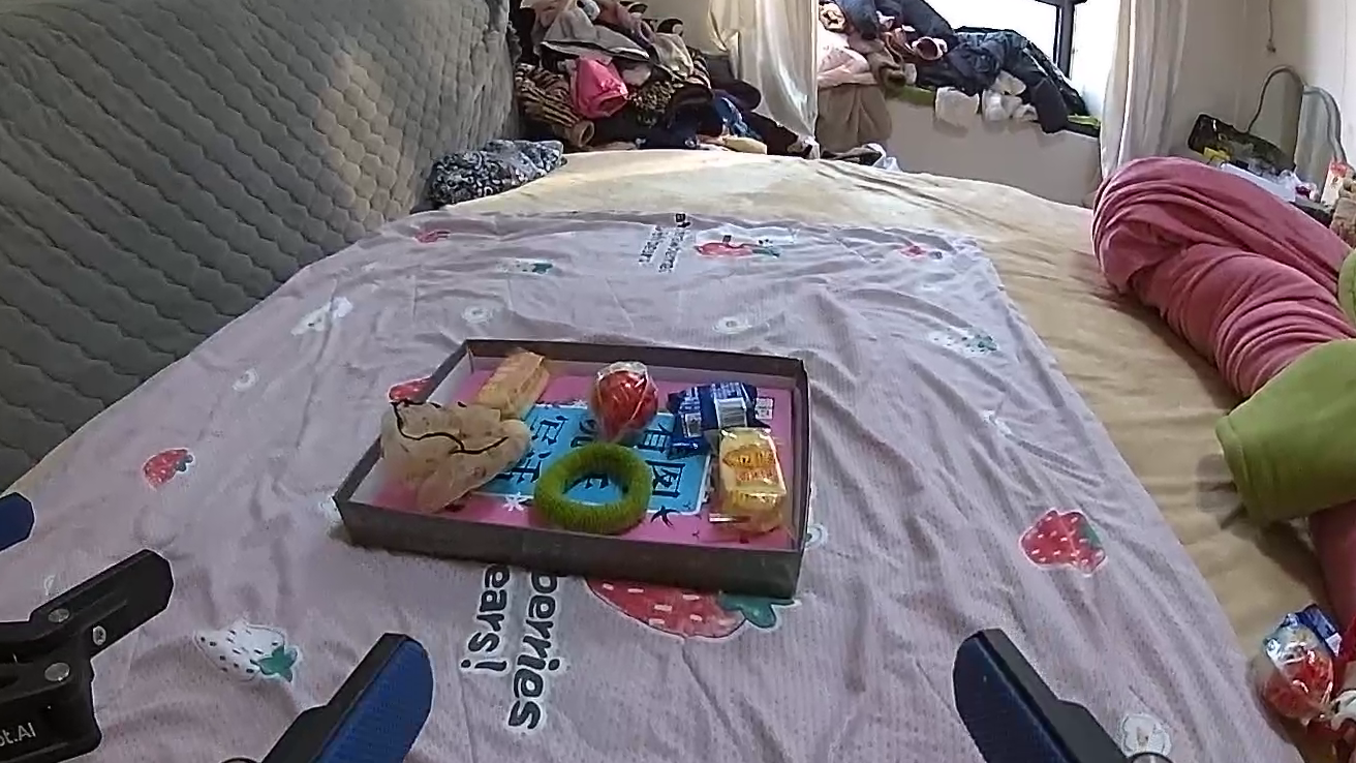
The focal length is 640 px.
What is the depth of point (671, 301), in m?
0.667
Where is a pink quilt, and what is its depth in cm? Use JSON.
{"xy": [1210, 251], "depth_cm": 58.9}
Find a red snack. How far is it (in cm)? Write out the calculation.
Position in the image: (625, 396)
Edges: (608, 366), (636, 431)
Apparent size = √((636 − 608)² + (431 − 366)²) = 71 px
Physical size ≈ 5.2 cm
Distance = focal length × physical size ÷ apparent size = 640 × 5.2 ÷ 71 = 46.9 cm
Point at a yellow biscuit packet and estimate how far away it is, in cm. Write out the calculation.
Position in the image: (751, 494)
Edges: (717, 480), (783, 480)
Apparent size = 783 − 717 = 66 px
Physical size ≈ 4.1 cm
Distance = focal length × physical size ÷ apparent size = 640 × 4.1 ÷ 66 = 39.8 cm
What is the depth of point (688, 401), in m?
0.475
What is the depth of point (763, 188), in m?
1.221
